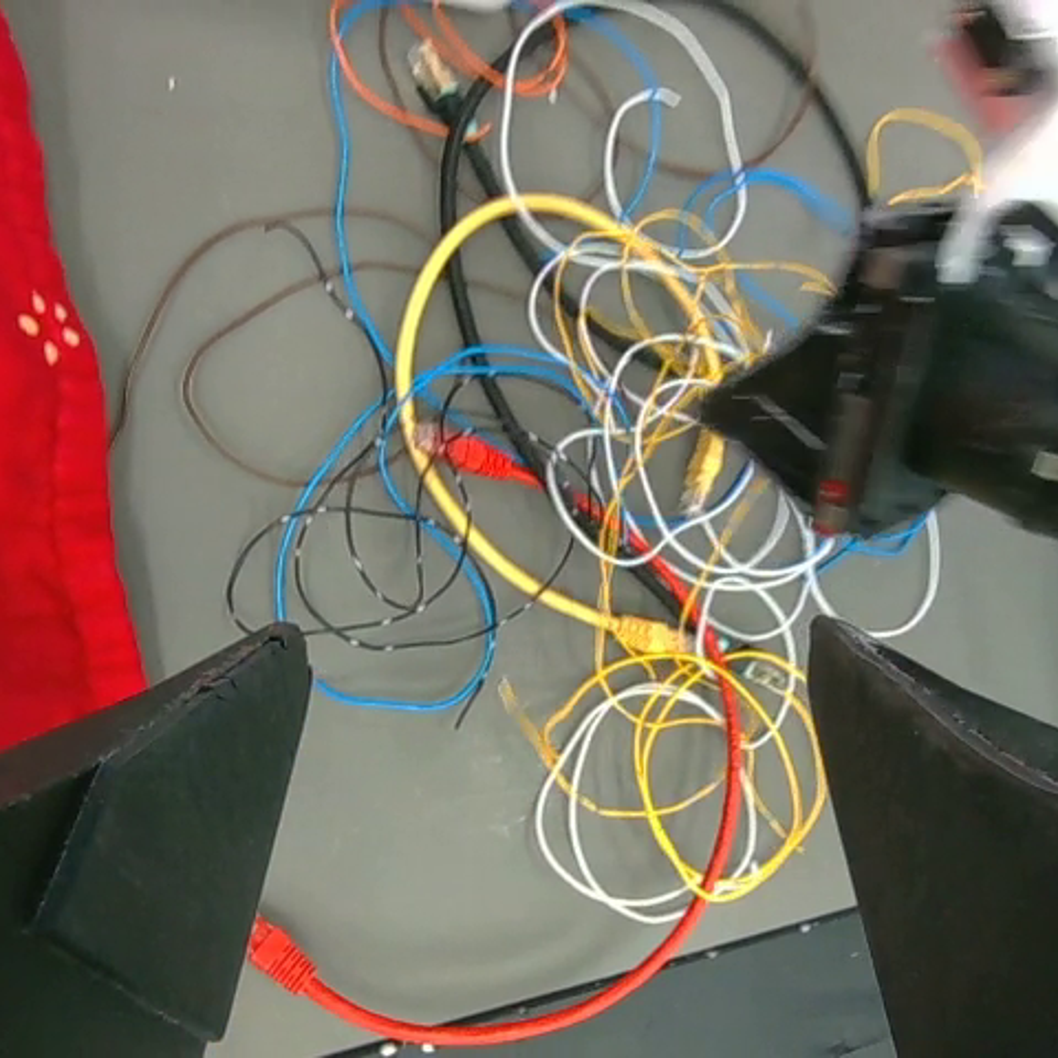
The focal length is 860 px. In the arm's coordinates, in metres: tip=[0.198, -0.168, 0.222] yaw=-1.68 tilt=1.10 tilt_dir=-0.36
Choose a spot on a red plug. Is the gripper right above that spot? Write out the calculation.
Red plug: pixel (283, 959)
Where the gripper would land: (327, 660)
Gap right in the picture: about -0.013 m
Gap up in the picture: about -0.106 m
Picture right, in the arm's axes = (cos(yaw), sin(yaw)) = (cos(-1.68), sin(-1.68)) = (-0.109, -0.994)
Picture up, in the arm's axes = (-sin(yaw), cos(yaw)) = (0.994, -0.109)
Move = gap right * picture right + gap up * picture up = -0.013 * (-0.109, -0.994) + (-0.106) * (0.994, -0.109) = (-0.104, 0.024) m
Target = tip + move = (0.198, -0.168) + (-0.104, 0.024) = (0.094, -0.144) m
Length of the move = sqrt((-0.104)^2 + 0.024^2) = 0.107 m
Lined up (within 0.02 m)? 0.107 >= 0.02, so no
